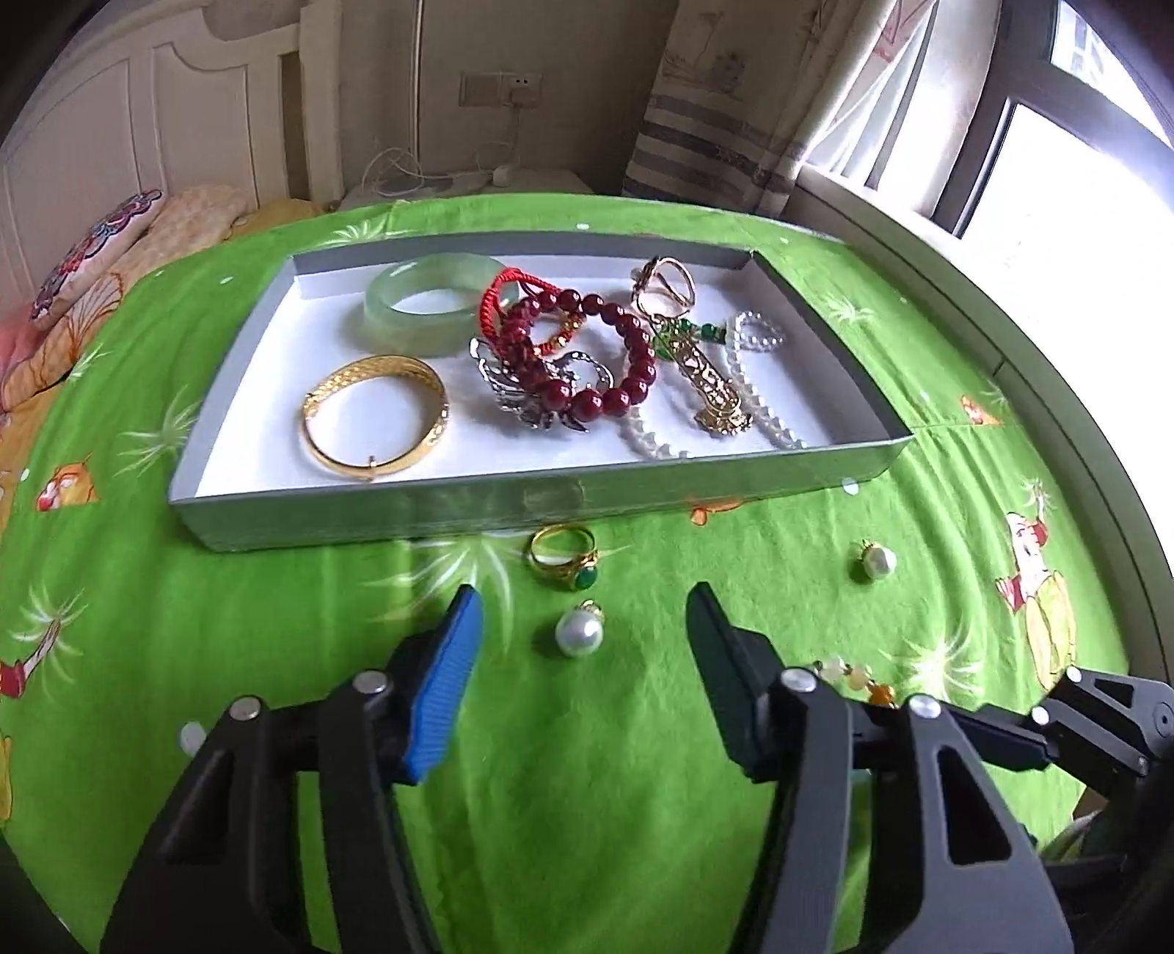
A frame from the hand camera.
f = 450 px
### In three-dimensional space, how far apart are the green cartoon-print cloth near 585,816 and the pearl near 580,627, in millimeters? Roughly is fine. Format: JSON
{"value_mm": 55}

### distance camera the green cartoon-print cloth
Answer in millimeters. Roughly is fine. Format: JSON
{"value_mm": 98}

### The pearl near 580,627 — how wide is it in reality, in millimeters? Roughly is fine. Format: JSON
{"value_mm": 15}

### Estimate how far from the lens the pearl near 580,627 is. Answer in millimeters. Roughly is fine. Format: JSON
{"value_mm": 122}

